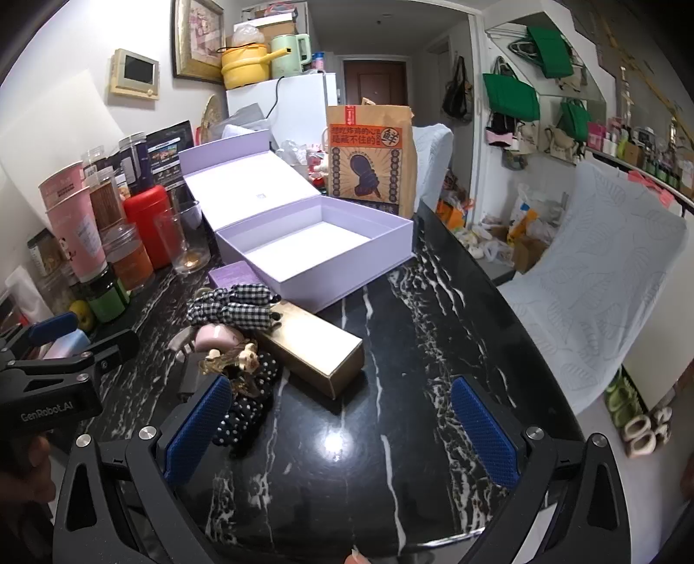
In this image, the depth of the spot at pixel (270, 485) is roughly 6.1 in.
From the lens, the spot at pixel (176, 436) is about 2.5 in away.
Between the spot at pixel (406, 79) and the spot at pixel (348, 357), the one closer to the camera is the spot at pixel (348, 357).
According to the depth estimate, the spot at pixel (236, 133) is 24.9 in from the camera.
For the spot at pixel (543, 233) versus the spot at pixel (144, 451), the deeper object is the spot at pixel (543, 233).
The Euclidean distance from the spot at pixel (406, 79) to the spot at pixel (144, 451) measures 172.7 in.
